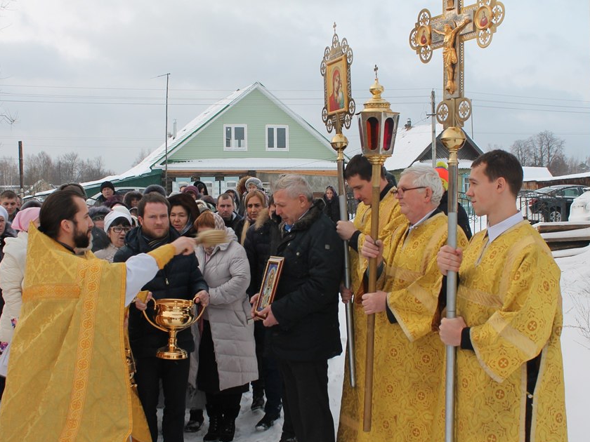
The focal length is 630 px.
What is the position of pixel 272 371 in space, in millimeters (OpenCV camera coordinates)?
(-196, 1326, 5542)

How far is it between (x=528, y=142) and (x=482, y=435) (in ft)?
268

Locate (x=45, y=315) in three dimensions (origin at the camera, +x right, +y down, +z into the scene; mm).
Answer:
(-1232, 466, 3086)

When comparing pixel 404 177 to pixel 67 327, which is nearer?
pixel 67 327

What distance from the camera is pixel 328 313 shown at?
161 inches

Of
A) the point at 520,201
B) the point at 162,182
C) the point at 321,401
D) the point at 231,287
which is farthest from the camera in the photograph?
the point at 162,182

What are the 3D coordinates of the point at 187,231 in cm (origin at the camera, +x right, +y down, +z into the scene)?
(-87, 8, 512)

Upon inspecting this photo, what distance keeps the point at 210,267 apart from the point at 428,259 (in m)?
2.08

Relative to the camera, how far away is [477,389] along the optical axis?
118 inches

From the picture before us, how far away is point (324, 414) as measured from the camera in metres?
4.07

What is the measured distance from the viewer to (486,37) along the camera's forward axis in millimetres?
3413

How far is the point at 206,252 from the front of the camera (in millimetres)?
5163

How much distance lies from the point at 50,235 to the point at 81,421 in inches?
37.5

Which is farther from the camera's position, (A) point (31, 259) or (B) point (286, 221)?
(B) point (286, 221)

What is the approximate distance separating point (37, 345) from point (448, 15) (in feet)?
9.16

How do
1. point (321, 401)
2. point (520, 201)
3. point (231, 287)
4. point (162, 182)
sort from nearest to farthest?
1. point (321, 401)
2. point (231, 287)
3. point (520, 201)
4. point (162, 182)

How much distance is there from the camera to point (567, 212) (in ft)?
67.5

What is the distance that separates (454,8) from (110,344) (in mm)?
2586

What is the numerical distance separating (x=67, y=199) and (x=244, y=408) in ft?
11.1

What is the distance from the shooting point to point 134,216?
6.25 m

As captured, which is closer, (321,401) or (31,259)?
(31,259)

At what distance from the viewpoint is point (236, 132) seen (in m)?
28.5

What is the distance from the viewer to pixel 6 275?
160 inches
